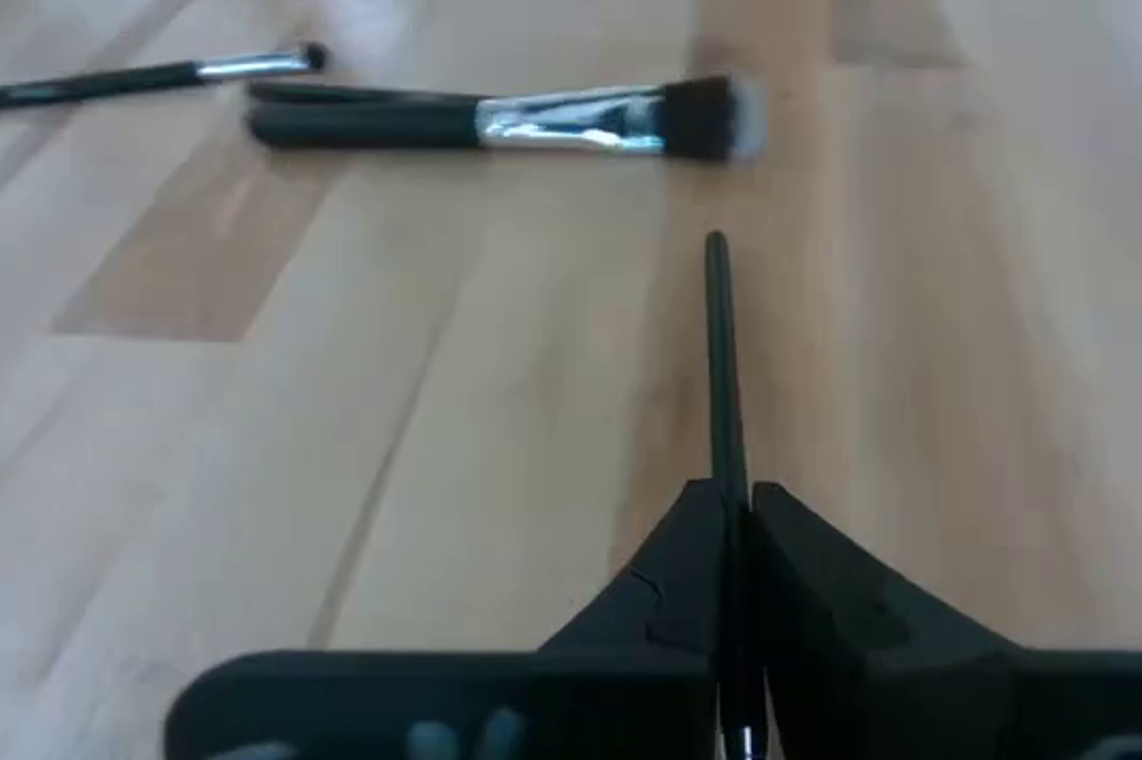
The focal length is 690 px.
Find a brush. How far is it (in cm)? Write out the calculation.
Pixel: (692, 118)
Endpoints: (248, 118), (765, 118)
Apparent size = 765 - 248 = 517 px
Real size ≈ 13.9 cm
Depth = focal length × real size / apparent size = 690 × 13.9 / 517 = 18.6 cm
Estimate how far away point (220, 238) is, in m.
0.165
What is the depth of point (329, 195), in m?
0.173
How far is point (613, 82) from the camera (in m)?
0.200
